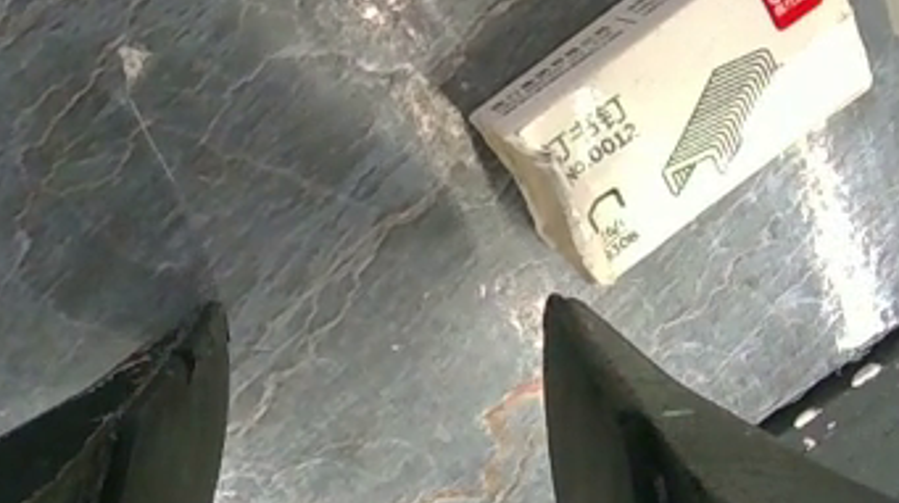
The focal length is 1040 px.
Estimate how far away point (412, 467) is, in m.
0.176
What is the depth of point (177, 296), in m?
0.148
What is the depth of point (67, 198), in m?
0.138
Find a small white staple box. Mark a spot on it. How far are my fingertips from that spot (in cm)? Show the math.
Where the fingertips would meet: at (381, 334), depth ≈ 14.9 cm
Small white staple box: at (734, 51), depth ≈ 14.5 cm
Ahead = object depth − fingertip depth = 14.5 − 14.9 = -0.4 cm
Right of the fingertips ≈ 5.0 cm
Down from the fingertips ≈ -4.0 cm
Total distance = √(ahead² + right² + down²) = √((-0.4)² + 5.0² + (-4.0)²) = 6.4 cm
